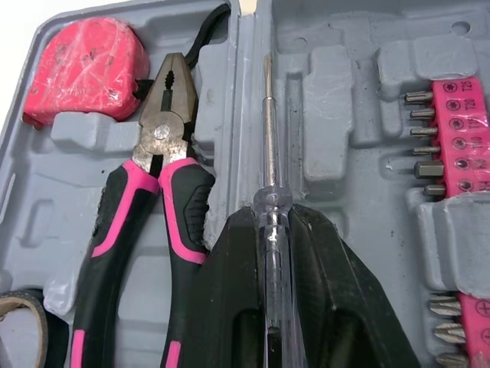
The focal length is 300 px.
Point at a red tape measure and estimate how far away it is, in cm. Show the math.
Location: (87, 64)
Endpoints: (34, 76), (149, 65)
Apparent size = √((149 - 34)² + (76 - 65)²) = 116 px
Real size ≈ 6.0 cm
Depth = focal length × real size / apparent size = 300 × 6.0 / 116 = 15.5 cm
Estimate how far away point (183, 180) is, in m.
0.12
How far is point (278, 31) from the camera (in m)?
0.14
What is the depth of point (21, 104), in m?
0.15
